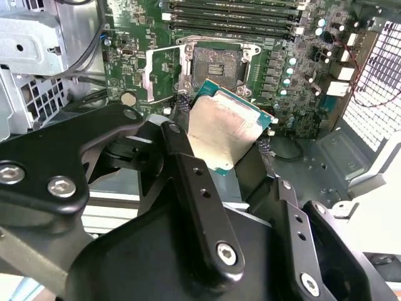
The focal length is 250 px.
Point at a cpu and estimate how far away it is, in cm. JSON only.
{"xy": [226, 128], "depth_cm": 14.3}
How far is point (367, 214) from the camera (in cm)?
25.1
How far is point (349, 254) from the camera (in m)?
0.089
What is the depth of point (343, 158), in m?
0.275
